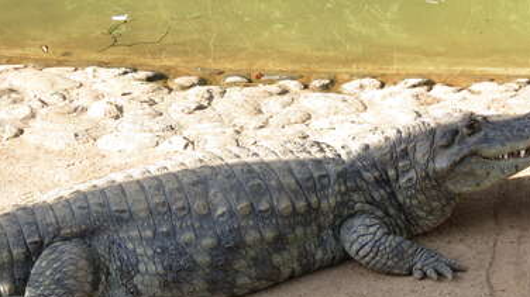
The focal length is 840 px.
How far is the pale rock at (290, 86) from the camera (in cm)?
787.5
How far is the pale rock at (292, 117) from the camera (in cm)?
701.2
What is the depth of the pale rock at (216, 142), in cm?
662.5
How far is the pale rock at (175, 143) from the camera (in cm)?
659.8
